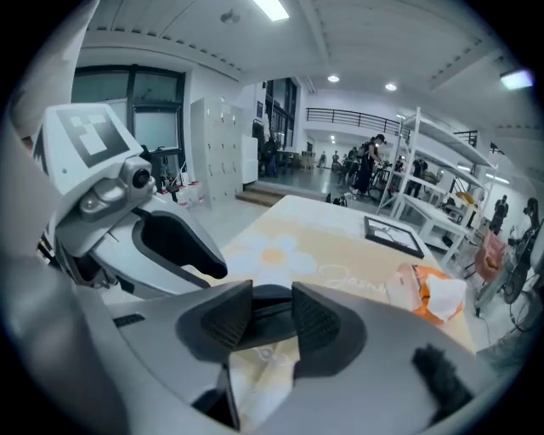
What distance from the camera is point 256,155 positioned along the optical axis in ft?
8.752

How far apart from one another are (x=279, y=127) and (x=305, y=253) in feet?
15.767

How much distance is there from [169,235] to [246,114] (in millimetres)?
2885

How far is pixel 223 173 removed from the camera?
2.091 meters

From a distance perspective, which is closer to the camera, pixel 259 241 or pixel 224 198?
pixel 259 241

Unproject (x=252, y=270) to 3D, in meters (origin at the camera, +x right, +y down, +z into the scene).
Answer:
(-0.042, 0.097, 0.220)

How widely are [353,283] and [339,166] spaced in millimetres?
4417

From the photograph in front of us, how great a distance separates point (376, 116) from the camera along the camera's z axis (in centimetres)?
294.2

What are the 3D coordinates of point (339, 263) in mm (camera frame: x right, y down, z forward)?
(135, 97, 242)

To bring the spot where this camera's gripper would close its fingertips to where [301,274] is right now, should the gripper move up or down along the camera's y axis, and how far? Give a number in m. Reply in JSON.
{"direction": "down", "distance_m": 0.052}

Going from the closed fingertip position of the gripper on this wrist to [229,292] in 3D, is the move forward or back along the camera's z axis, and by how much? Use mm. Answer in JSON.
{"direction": "back", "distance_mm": 36}

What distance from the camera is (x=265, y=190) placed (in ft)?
8.314

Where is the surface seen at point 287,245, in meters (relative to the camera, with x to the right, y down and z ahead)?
(0.029, 0.064, 0.288)

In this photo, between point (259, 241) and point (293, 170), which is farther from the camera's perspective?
point (293, 170)

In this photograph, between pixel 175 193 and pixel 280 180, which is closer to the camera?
pixel 175 193

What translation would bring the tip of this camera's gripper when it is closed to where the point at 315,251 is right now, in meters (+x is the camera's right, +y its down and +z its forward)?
(0.098, 0.024, 0.166)

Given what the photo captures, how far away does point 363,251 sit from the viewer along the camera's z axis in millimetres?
277

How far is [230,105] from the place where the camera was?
1680 millimetres

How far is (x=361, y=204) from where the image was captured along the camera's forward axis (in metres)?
2.227

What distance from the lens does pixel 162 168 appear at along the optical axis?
1.753m

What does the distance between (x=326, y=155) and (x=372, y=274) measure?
4859mm

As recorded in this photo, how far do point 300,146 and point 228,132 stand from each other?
323.0 centimetres

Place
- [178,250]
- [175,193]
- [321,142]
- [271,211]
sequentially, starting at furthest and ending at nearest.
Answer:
1. [321,142]
2. [175,193]
3. [271,211]
4. [178,250]

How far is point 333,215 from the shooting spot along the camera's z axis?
44.1cm

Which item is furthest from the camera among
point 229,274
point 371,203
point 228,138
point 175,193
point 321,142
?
point 321,142

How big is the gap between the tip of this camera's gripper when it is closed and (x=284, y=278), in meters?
0.118

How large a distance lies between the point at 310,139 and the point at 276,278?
5.139 m
